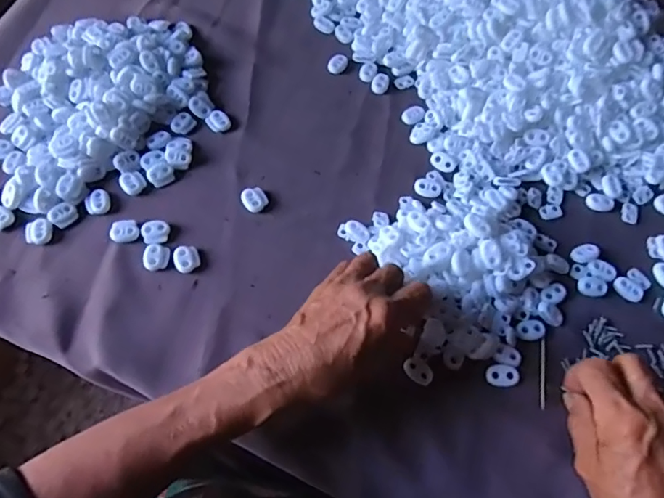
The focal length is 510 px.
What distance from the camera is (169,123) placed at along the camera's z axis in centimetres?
44.9

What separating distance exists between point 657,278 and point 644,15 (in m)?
0.243

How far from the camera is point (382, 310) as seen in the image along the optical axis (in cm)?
31.4

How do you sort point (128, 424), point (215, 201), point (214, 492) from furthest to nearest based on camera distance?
point (215, 201) → point (214, 492) → point (128, 424)

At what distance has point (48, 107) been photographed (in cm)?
44.0

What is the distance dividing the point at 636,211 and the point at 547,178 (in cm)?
8.1

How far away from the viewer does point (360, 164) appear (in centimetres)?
45.4

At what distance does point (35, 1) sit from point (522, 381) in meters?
0.579

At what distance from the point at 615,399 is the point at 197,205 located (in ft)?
1.074

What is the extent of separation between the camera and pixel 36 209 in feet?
1.317

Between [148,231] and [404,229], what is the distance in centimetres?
20.5

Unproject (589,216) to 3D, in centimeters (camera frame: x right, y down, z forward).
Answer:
(22.0, -2.8, 45.0)

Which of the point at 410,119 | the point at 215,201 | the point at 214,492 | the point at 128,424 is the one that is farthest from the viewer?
the point at 410,119

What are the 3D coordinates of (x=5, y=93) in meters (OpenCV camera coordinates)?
(-0.295, -0.141, 0.449)

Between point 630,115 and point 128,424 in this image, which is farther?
point 630,115

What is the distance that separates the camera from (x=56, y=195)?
406 mm

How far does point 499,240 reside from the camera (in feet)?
1.328

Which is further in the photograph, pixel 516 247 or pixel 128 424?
pixel 516 247

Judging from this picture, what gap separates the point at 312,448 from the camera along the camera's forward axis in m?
0.351

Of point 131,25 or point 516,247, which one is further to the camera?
point 131,25

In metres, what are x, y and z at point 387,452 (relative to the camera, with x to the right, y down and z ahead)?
(0.038, 0.139, 0.353)

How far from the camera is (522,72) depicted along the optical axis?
1.565 ft

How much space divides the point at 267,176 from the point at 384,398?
0.679 feet
